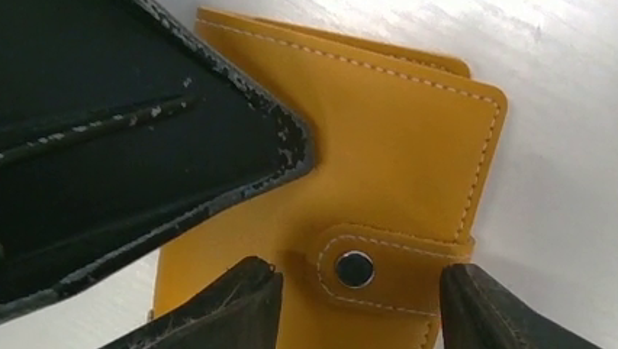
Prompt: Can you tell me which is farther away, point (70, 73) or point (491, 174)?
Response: point (491, 174)

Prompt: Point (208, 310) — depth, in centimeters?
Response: 10.9 cm

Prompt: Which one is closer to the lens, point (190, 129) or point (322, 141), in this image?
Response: point (190, 129)

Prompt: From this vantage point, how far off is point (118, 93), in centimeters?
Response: 11.2 cm

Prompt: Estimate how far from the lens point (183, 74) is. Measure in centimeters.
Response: 12.3 cm

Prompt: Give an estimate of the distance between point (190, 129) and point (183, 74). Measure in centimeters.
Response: 1.1 cm

